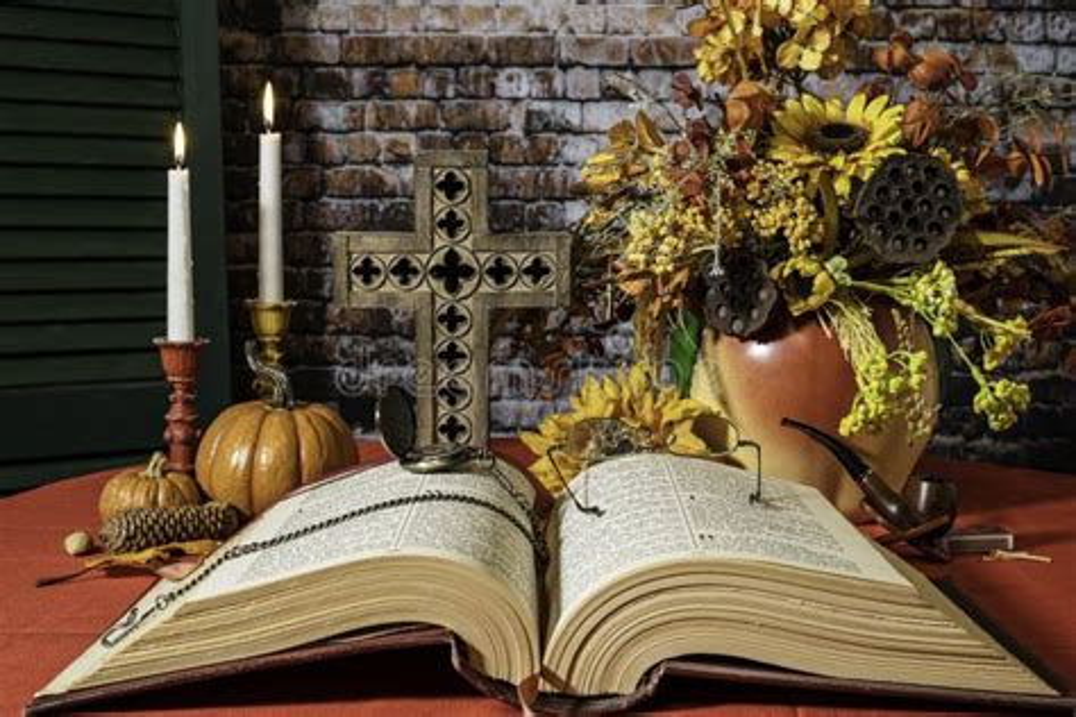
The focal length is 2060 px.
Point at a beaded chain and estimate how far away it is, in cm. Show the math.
Location: (328, 523)
Opposite edges: (101, 640), (523, 495)
Apparent span = √((523 − 101)² + (640 − 495)²) = 446 px
Actual span ≈ 27.2 cm
Depth = focal length × actual span ÷ apparent span = 2060 × 27.2 ÷ 446 = 125.6 cm
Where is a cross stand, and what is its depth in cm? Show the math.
Location: (450, 287)
Opposite edges: (448, 153), (455, 441)
Apparent span = √((455 − 448)² + (441 − 153)²) = 288 px
Actual span ≈ 22.6 cm
Depth = focal length × actual span ÷ apparent span = 2060 × 22.6 ÷ 288 = 161.7 cm
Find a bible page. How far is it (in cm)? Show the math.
Location: (698, 527)
Opposite edges: (552, 523), (906, 581)
Apparent span = √((906 − 552)² + (581 − 523)²) = 359 px
Actual span ≈ 22.7 cm
Depth = focal length × actual span ÷ apparent span = 2060 × 22.7 ÷ 359 = 130.3 cm
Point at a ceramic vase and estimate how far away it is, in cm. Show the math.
Location: (811, 400)
Opposite edges: (700, 352), (918, 459)
Apparent span = √((918 − 700)² + (459 − 352)²) = 243 px
Actual span ≈ 18.8 cm
Depth = focal length × actual span ÷ apparent span = 2060 × 18.8 ÷ 243 = 159.4 cm
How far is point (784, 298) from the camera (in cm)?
159.5
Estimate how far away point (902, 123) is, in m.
1.604
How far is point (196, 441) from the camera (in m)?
1.648
